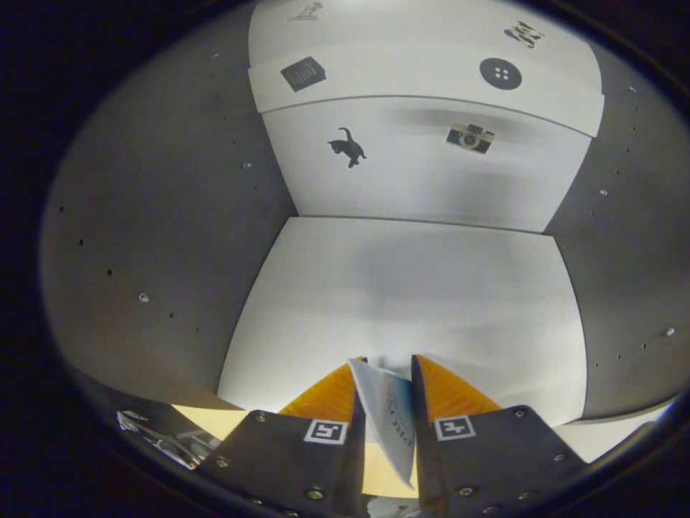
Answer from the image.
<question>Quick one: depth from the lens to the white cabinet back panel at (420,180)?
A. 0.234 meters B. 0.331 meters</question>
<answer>A</answer>
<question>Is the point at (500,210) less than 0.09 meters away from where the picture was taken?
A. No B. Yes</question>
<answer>A</answer>
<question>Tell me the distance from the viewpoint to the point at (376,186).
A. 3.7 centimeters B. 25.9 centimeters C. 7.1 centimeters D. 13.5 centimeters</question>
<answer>B</answer>
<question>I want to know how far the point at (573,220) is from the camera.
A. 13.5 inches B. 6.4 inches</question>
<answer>B</answer>
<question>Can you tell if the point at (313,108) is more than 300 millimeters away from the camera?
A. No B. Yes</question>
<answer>A</answer>
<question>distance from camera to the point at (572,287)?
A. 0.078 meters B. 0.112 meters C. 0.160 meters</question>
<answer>C</answer>
